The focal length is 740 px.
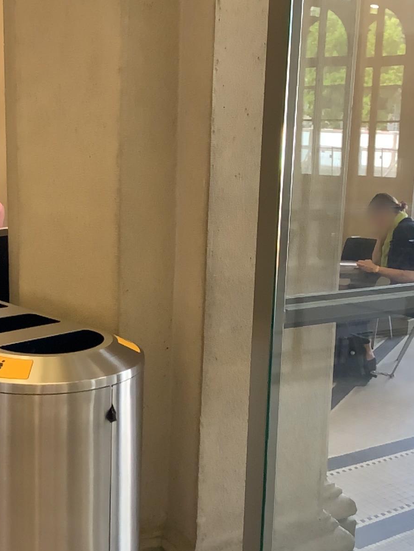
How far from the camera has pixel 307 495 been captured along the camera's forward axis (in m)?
2.62

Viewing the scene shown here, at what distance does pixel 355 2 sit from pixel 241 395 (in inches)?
51.3

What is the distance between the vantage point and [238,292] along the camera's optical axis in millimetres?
2289

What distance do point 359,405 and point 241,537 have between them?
95.9 inches

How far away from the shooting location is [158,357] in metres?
2.41

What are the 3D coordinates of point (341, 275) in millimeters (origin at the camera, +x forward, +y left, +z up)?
(2516, -459, 2)

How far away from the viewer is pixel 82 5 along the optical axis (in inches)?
89.3

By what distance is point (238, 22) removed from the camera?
211 centimetres

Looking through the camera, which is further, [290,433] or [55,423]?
[290,433]

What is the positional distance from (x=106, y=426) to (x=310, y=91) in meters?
1.21

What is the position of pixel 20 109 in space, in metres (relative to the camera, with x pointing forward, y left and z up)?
(2.50, 0.63, 0.57)

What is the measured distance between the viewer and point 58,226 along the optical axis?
246 cm

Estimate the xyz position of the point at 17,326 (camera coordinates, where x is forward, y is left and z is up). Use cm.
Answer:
(226, 58, -16)

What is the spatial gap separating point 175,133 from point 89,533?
119 centimetres

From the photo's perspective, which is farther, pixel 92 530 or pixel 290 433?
pixel 290 433

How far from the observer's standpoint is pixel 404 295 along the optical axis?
7.03 feet

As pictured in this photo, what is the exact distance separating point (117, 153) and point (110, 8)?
1.38 ft

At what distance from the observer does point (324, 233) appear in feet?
8.07

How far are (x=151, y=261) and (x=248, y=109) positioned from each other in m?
0.56

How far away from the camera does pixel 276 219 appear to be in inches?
67.8
